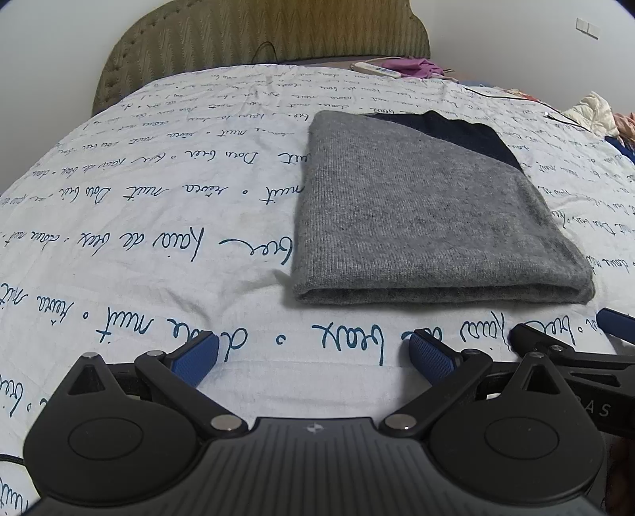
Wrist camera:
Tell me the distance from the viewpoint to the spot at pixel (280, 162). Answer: The depth is 26.3 cm.
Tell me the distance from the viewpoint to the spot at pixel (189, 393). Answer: The depth is 6.9 cm.
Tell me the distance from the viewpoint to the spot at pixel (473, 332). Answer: The depth is 14.9 cm.
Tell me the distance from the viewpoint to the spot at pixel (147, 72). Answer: The depth is 68.8 cm.
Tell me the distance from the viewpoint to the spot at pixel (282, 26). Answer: The depth is 90.9 cm.
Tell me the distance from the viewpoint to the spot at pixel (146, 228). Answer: The depth is 19.4 cm.
